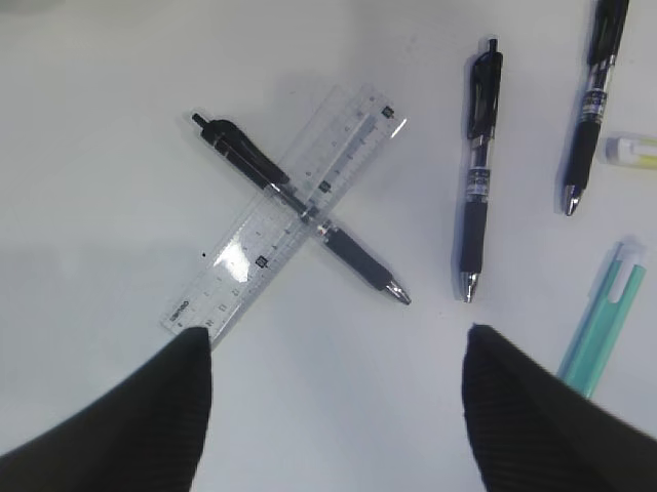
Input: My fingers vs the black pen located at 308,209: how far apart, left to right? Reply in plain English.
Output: The horizontal offset in the image from the tool tip to the black pen located at 308,209 is 0.014 m to the left.
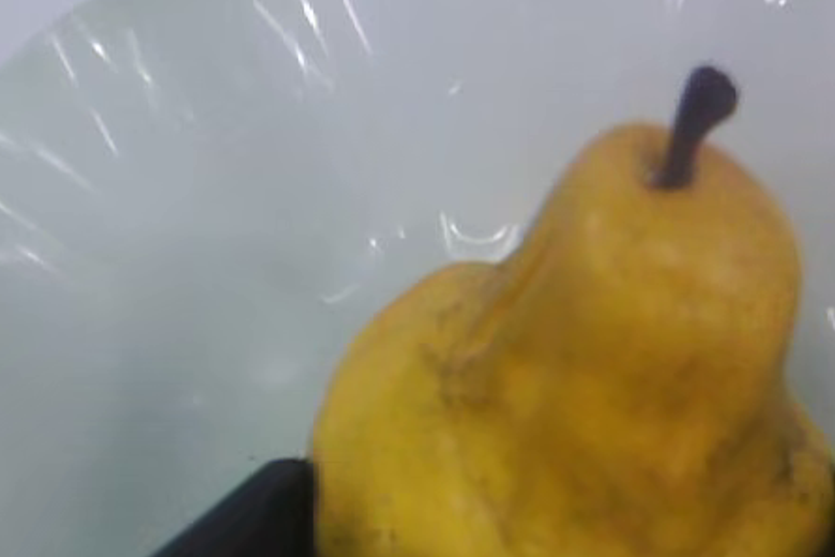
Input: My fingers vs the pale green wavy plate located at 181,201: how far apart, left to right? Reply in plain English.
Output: The horizontal offset in the image from the tool tip to the pale green wavy plate located at 181,201 is 0.068 m to the left.
